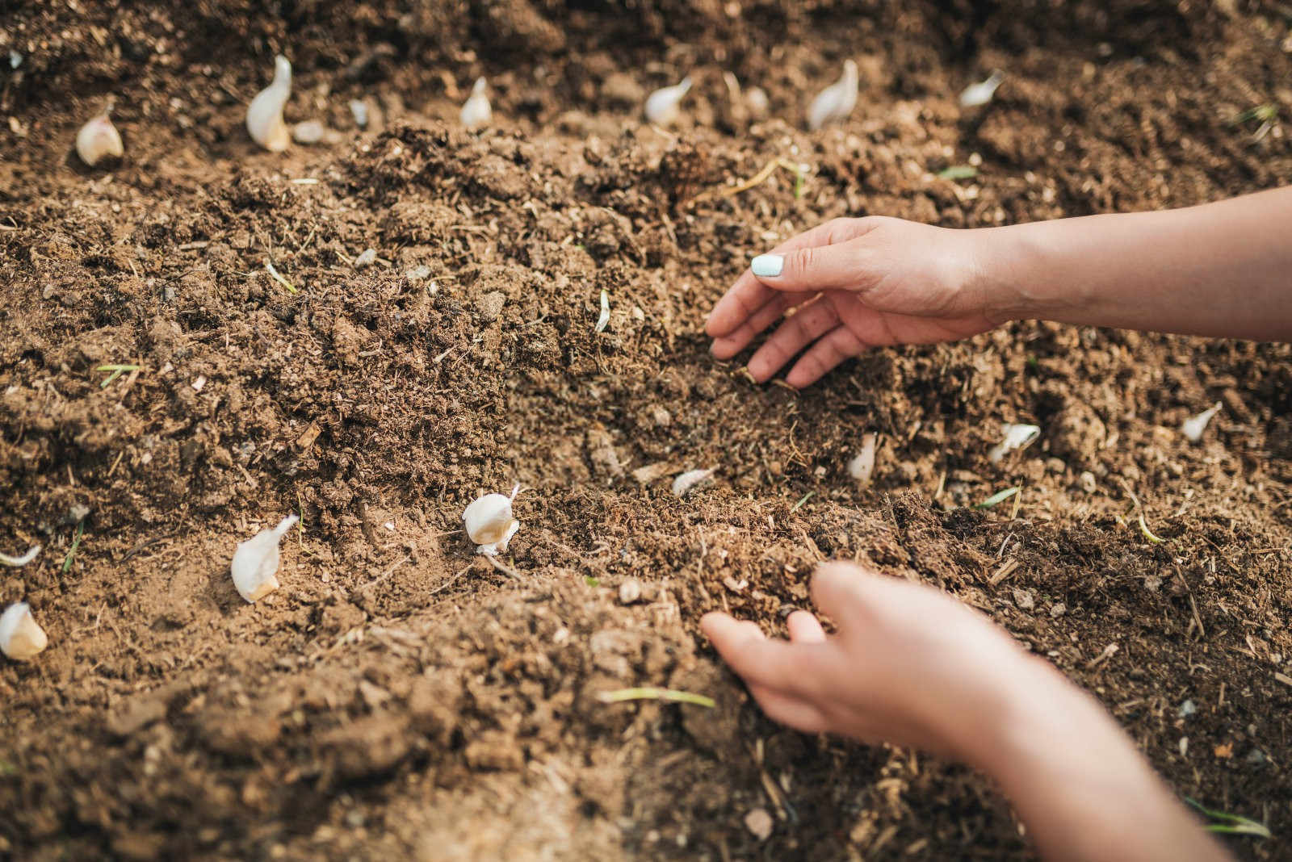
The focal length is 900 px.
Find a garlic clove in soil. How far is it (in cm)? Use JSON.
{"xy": [271, 110], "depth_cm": 45.4}
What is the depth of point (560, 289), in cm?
41.5
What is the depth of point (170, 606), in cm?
35.2
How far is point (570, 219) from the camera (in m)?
0.434
